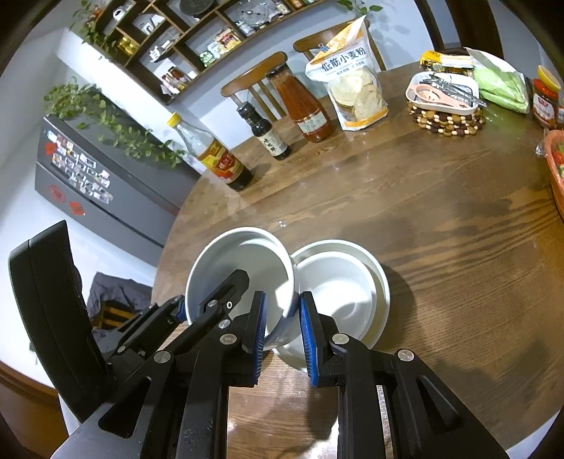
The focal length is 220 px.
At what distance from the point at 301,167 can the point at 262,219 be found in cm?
13.5

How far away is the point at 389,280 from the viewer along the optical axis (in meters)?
0.23

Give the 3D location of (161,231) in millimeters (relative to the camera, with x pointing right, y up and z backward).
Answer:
(-860, 76, -1414)

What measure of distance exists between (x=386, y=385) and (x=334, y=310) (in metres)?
0.19

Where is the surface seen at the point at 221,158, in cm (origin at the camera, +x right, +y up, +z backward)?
(-12.8, 18.3, -44.0)

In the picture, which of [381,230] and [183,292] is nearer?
[381,230]

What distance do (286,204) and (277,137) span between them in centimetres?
16.5

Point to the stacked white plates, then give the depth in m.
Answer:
(356, 293), 0.235 m

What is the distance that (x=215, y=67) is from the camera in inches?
39.49

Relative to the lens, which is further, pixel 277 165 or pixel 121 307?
pixel 121 307

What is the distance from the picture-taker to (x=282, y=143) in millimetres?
454

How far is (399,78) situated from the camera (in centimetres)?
39.5

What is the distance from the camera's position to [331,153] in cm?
39.6

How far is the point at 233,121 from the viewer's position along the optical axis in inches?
53.77

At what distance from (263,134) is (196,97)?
1195 mm

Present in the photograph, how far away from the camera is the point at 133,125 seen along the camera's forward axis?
1.06m

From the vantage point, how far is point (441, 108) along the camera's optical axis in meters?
0.24

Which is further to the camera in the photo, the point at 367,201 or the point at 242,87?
the point at 242,87
